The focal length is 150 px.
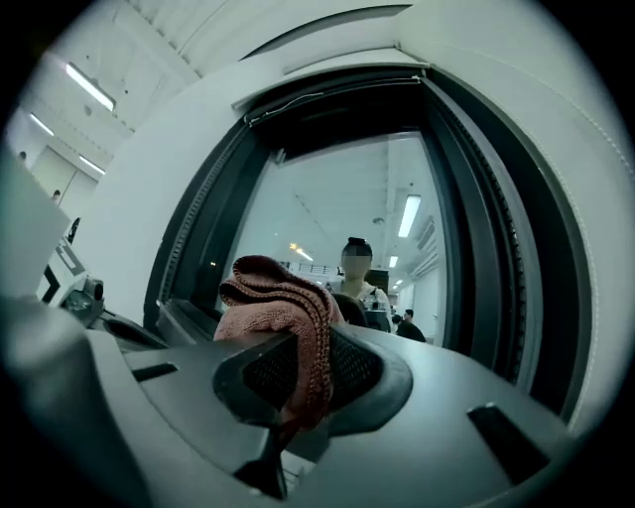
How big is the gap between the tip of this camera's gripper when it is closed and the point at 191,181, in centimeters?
56.1

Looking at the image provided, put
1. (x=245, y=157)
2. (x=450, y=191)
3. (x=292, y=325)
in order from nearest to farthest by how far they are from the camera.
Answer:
(x=292, y=325) → (x=450, y=191) → (x=245, y=157)

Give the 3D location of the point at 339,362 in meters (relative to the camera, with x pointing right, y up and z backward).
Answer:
(0.015, -0.074, -0.086)

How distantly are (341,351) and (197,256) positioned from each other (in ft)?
1.621

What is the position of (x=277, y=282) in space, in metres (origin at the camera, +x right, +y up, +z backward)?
(-0.030, -0.023, -0.109)

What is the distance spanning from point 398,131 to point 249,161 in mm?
605

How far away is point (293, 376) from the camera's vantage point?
0.085 m

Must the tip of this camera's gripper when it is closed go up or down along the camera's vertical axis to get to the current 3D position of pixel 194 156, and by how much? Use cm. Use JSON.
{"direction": "up", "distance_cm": 37.4}

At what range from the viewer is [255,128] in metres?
0.506

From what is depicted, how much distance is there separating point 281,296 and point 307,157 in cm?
75.1

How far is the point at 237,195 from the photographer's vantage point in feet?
1.684

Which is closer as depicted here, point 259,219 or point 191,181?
point 191,181

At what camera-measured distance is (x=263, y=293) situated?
10.3 centimetres

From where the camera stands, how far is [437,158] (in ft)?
0.981

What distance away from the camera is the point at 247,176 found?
21.41 inches

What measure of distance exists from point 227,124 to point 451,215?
2.679 ft

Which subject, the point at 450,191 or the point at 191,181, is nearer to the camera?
the point at 450,191

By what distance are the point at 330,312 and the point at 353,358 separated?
0.109 ft

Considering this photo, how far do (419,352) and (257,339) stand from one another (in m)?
0.087

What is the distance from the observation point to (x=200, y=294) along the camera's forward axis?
0.402 metres

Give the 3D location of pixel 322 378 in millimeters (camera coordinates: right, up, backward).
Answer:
(4, -95, -92)

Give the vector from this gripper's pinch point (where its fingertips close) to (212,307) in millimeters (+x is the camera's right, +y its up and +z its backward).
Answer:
(-348, -137, -328)

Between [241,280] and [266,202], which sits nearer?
[241,280]

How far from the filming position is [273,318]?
88mm

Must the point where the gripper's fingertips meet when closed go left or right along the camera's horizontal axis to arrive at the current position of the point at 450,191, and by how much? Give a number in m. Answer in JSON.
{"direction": "right", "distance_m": 0.311}

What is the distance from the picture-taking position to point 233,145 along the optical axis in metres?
0.458

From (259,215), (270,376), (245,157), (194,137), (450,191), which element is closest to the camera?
(270,376)
